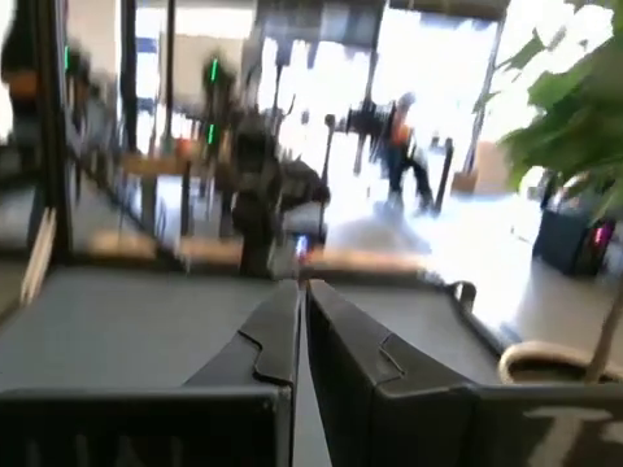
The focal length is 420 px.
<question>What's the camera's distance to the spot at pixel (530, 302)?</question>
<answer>117.8 inches</answer>
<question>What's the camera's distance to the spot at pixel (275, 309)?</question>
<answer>3.5 inches</answer>
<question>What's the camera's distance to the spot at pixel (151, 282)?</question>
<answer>33.8 inches</answer>
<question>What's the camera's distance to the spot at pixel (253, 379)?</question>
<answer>2.4 inches</answer>
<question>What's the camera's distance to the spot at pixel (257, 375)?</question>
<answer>2.4 inches</answer>
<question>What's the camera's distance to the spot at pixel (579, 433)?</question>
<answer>1.5 inches</answer>
